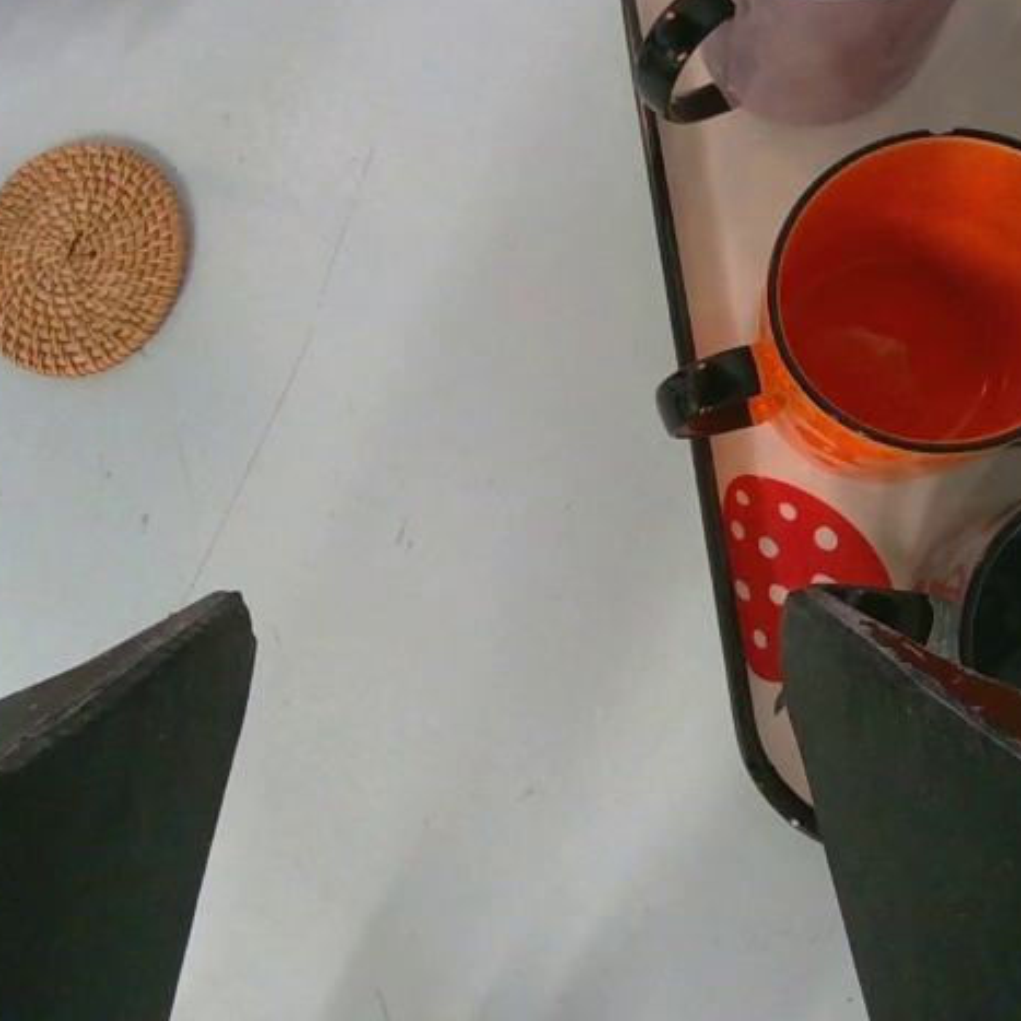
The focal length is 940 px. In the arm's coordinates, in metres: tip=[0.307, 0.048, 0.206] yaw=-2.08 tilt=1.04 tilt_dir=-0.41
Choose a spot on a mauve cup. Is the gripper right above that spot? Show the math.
Mauve cup: pixel (814, 38)
Spot straight below the gripper: (603, 623)
Gap right in the picture ≈ 0.070 m
Gap up in the picture ≈ 0.171 m
Picture right, in the arm's axes = (cos(yaw), sin(yaw)) = (cos(-2.08), sin(-2.08)) = (-0.487, -0.873)
Picture up, in the arm's axes = (-sin(yaw), cos(yaw)) = (0.873, -0.487)
Move = gap right × picture right + gap up × picture up = 0.070 × (-0.487, -0.873) + 0.171 × (0.873, -0.487) = (0.115, -0.144) m
New position = tip + move = (0.307, 0.048) + (0.115, -0.144) = (0.422, -0.096) m
Length of the move = √(0.115² + (-0.144)²) = 0.184 m
Lined up (within 0.02 m)? 0.184 ≥ 0.02, so no
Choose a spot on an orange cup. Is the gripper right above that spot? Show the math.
Orange cup: pixel (943, 276)
Spot straight below the gripper: (603, 623)
Gap right in the picture ≈ 0.116 m
Gap up in the picture ≈ 0.113 m
Picture right, in the arm's axes = (cos(yaw), sin(yaw)) = (cos(-2.08), sin(-2.08)) = (-0.487, -0.873)
Picture up, in the arm's axes = (-sin(yaw), cos(yaw)) = (0.873, -0.487)
Move = gap right × picture right + gap up × picture up = 0.116 × (-0.487, -0.873) + 0.113 × (0.873, -0.487) = (0.042, -0.156) m
New position = tip + move = (0.307, 0.048) + (0.042, -0.156) = (0.349, -0.108) m
Length of the move = √(0.042² + (-0.156)²) = 0.162 m
Lined up (within 0.02 m)? 0.162 ≥ 0.02, so no
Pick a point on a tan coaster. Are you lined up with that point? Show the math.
Tan coaster: pixel (81, 239)
Spot straight below the gripper: (603, 623)
Gap right in the picture ≈ -0.213 m
Gap up in the picture ≈ 0.157 m
Picture right, in the arm's axes = (cos(yaw), sin(yaw)) = (cos(-2.08), sin(-2.08)) = (-0.487, -0.873)
Picture up, in the arm's axes = (-sin(yaw), cos(yaw)) = (0.873, -0.487)
Move = gap right × picture right + gap up × picture up = -0.213 × (-0.487, -0.873) + 0.157 × (0.873, -0.487) = (0.241, 0.109) m
New position = tip + move = (0.307, 0.048) + (0.241, 0.109) = (0.548, 0.157) m
Length of the move = √(0.241² + 0.109²) = 0.265 m
Lined up (within 0.02 m)? 0.265 ≥ 0.02, so no
